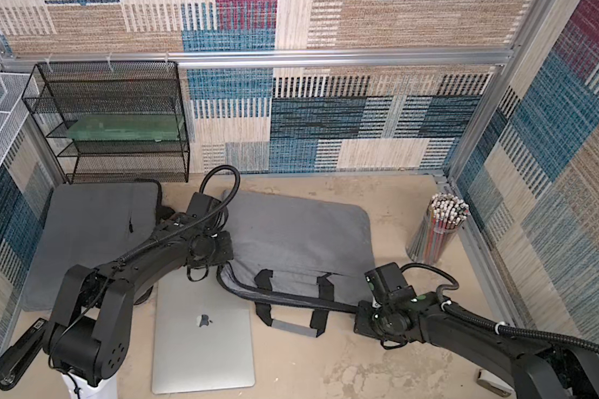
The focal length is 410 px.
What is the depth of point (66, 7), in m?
0.868
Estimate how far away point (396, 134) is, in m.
1.180
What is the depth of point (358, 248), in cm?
104.3
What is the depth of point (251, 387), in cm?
84.8
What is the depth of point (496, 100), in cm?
104.5
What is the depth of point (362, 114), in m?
1.121
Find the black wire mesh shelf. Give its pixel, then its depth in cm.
(104, 123), 99.7 cm
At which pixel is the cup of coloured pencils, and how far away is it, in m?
(445, 214), 0.902 m
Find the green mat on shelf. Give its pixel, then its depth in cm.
(86, 126), 100.7 cm
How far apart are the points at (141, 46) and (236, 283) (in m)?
0.589
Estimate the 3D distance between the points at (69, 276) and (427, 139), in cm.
104.8
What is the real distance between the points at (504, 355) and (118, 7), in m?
0.927
